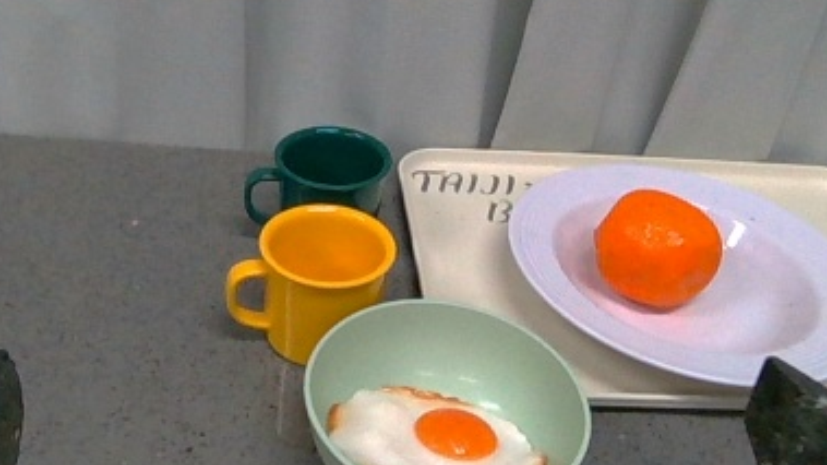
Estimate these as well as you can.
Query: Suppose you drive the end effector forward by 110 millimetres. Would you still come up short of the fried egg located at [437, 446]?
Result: yes
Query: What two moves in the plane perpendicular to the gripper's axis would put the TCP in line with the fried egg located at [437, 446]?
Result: right 2.3 inches and down 9.4 inches
